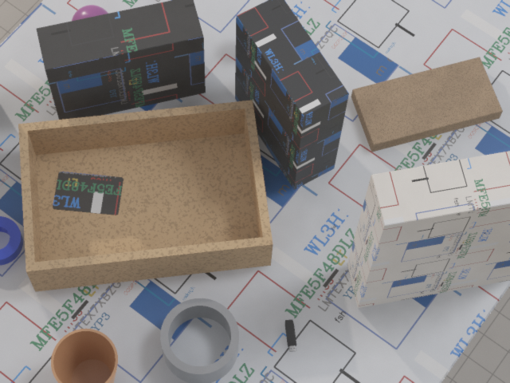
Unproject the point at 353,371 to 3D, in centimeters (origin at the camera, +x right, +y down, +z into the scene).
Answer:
(12.2, 22.2, 147.8)

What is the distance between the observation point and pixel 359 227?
1399 millimetres

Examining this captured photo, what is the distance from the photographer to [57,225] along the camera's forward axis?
5.063 feet

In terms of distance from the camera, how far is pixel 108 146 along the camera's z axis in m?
1.59

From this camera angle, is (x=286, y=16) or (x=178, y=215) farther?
(x=178, y=215)

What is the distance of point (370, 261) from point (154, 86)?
399 millimetres

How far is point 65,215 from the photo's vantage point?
5.083ft

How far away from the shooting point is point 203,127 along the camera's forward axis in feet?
5.15

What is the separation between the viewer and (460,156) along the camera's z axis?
5.244ft

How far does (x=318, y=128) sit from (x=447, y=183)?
8.47 inches

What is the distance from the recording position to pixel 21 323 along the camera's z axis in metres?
1.49

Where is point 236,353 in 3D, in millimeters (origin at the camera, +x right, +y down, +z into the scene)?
(-23, 197, 1454)

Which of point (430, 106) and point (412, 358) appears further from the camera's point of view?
point (430, 106)

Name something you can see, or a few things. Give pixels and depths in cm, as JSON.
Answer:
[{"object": "card", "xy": [88, 193], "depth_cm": 156.1}]

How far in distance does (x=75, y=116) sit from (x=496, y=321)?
1.00 meters

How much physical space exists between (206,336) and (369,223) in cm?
28.4

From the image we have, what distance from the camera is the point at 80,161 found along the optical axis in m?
1.58
